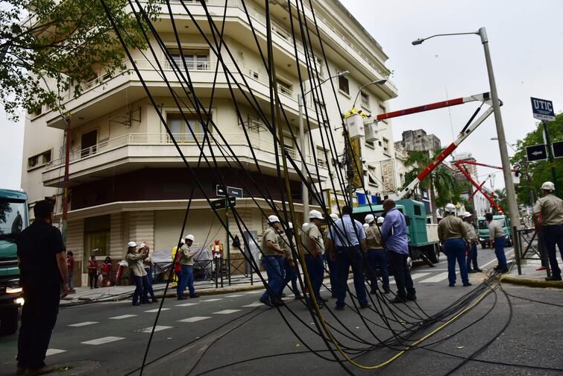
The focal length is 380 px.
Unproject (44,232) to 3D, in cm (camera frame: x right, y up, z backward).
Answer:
(-266, -50, -427)

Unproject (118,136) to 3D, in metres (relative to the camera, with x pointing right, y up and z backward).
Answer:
(-8.24, 2.59, -19.34)

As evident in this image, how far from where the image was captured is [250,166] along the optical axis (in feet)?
61.3

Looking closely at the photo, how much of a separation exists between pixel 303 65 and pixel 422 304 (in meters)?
18.9

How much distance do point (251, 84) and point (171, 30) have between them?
5.00 metres

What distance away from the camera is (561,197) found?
32789mm

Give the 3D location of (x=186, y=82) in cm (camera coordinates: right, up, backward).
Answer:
(-64, 71, -256)

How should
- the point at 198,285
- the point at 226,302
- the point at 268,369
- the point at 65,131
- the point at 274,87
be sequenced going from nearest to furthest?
the point at 274,87 < the point at 268,369 < the point at 226,302 < the point at 198,285 < the point at 65,131

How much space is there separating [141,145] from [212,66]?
5.30 meters

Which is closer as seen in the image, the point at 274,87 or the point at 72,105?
the point at 274,87

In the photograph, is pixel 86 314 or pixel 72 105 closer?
pixel 86 314

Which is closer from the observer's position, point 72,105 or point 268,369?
point 268,369

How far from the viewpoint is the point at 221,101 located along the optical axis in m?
19.3

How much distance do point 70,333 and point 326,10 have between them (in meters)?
27.8

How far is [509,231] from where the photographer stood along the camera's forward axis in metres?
26.7

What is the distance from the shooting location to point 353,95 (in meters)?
31.2

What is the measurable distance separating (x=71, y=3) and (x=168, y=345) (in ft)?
30.0

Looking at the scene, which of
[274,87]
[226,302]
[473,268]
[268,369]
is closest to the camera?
[274,87]

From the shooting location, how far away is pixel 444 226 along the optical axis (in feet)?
28.3

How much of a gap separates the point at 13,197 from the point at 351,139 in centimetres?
1314

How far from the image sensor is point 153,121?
1870 centimetres

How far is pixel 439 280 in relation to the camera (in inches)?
387

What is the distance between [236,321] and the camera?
6158 mm
